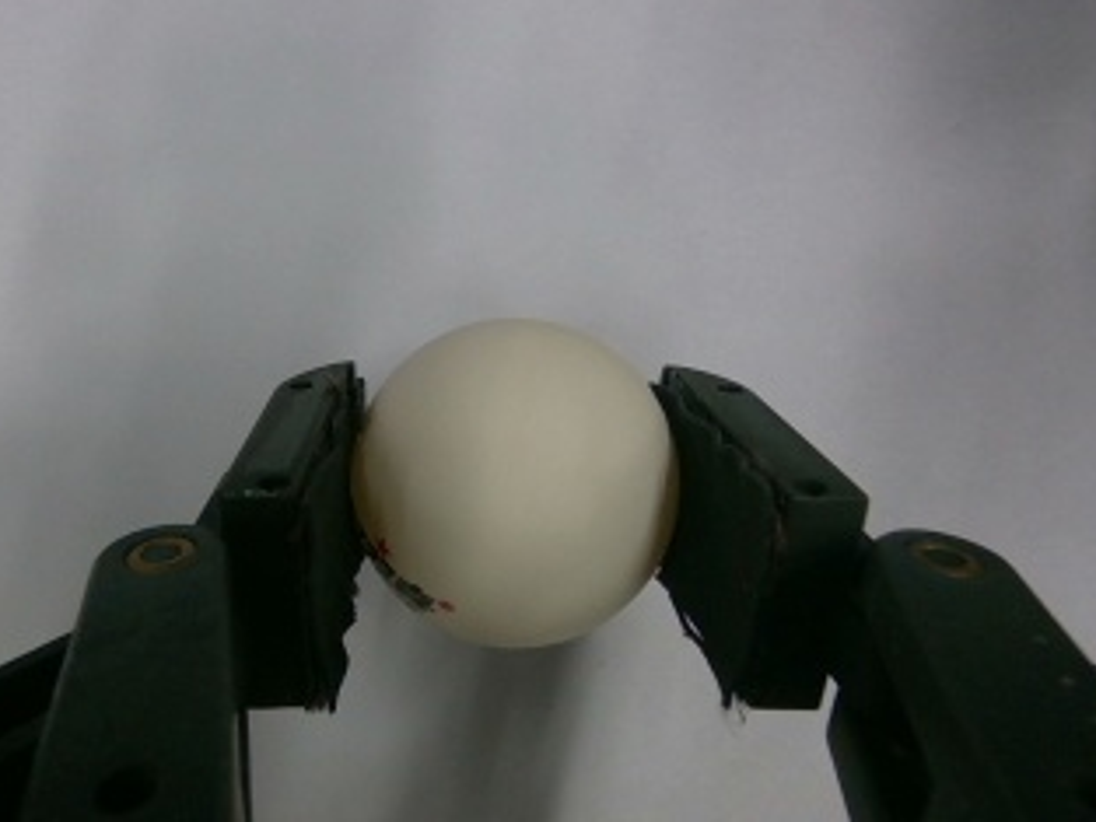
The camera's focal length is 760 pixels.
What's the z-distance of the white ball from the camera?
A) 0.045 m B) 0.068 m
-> B
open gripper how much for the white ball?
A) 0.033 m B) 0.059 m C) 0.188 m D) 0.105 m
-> A
